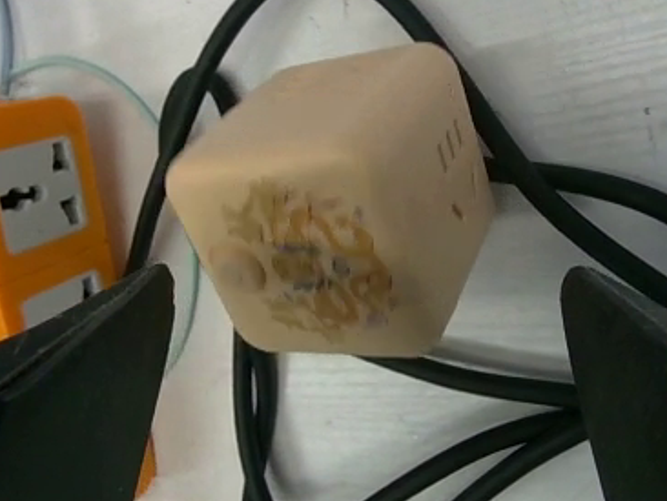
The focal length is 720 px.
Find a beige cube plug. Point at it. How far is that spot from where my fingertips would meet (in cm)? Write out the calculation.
Where the fingertips would meet: at (366, 285), depth: about 14.9 cm
Beige cube plug: at (332, 204), depth: about 13.9 cm
Forward = object depth - fingertip depth = 13.9 - 14.9 = -1.0 cm
Right of the fingertips: about -0.7 cm
Down from the fingertips: about -1.7 cm
Distance = sqrt(forward^2 + right^2 + down^2) = sqrt((-1.0)^2 + (-0.7)^2 + (-1.7)^2) = 2.1 cm
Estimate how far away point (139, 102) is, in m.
0.268
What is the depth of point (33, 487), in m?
0.091
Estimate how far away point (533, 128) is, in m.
0.205
